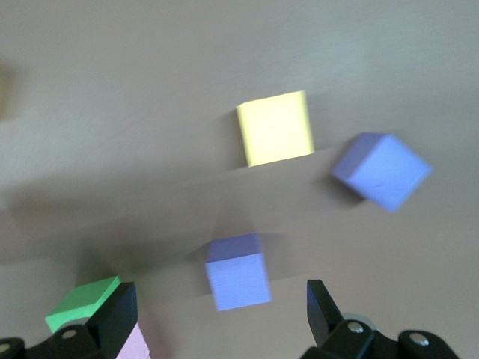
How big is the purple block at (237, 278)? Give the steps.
Real size ≈ 8.1 cm
Edge pixels: (229, 238), (243, 307)
Size in the image = √((243 − 229)² + (307 − 238)²) = 70 px
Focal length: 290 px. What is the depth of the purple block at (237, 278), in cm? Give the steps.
Distance from the camera = focal length × real size ÷ size in the image = 290 × 8.1 ÷ 70 = 33.6 cm
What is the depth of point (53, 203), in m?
0.354
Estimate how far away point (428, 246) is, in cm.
37.7
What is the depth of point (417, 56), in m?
0.330
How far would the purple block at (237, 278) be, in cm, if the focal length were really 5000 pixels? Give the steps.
Distance from the camera = focal length × real size ÷ size in the image = 5000 × 8.1 ÷ 70 = 578.6 cm
